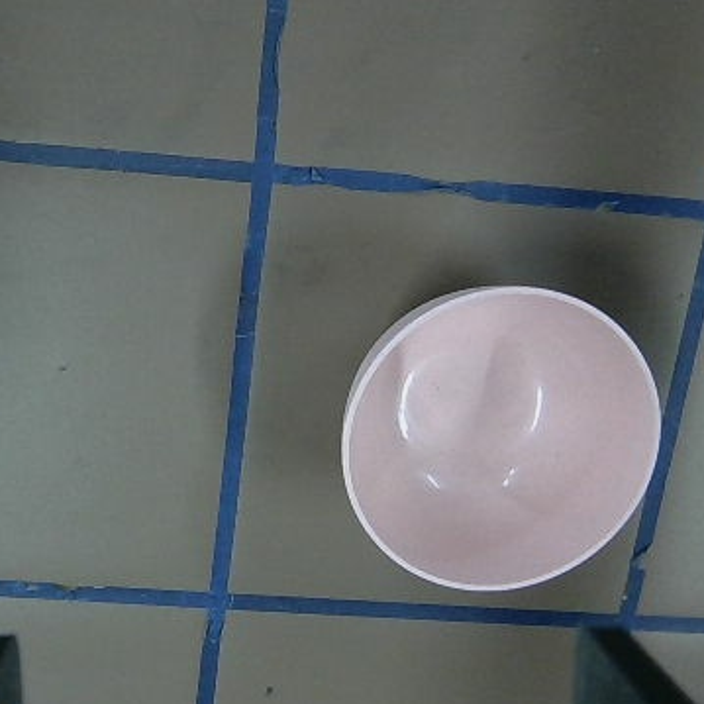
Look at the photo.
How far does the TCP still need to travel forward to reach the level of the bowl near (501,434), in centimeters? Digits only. 32.3
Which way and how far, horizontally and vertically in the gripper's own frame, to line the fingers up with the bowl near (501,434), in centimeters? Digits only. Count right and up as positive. [+13.5, -3.1]
